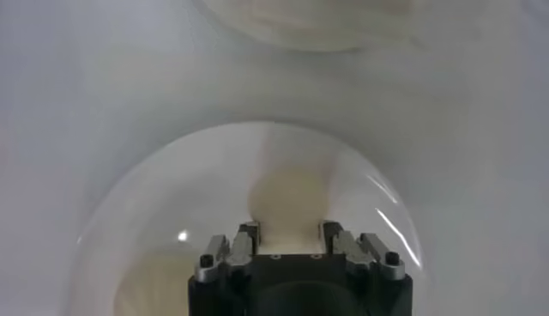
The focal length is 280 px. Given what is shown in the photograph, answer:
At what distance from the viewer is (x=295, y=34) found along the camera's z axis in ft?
0.880

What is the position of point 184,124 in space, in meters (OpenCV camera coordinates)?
(-0.084, -0.035, 0.257)

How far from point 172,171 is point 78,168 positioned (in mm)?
85

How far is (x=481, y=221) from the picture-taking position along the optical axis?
30.3 centimetres

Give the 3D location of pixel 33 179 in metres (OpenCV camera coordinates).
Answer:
(-0.210, 0.014, 0.241)

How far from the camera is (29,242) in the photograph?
0.242 meters

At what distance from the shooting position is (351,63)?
277 millimetres

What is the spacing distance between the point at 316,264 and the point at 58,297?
0.791 feet

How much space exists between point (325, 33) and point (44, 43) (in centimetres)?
25.0

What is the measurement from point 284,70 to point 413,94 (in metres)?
0.135

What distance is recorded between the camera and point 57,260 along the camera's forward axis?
0.246 meters

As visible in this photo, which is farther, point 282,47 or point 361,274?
point 282,47

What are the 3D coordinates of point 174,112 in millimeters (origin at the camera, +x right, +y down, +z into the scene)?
(-93, -46, 256)

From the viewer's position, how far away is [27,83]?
0.783 ft

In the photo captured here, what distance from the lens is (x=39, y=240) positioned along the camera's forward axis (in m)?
0.243

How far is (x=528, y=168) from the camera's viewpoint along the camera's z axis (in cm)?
30.9

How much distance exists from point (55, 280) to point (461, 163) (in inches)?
15.99

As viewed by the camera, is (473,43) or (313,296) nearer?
(313,296)

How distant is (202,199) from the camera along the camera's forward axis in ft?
0.832

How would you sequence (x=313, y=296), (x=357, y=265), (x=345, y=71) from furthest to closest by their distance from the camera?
(x=345, y=71) > (x=357, y=265) > (x=313, y=296)

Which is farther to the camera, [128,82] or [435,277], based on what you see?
[435,277]

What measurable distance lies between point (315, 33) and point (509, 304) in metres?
0.360

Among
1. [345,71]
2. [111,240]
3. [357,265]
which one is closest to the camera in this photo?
[357,265]
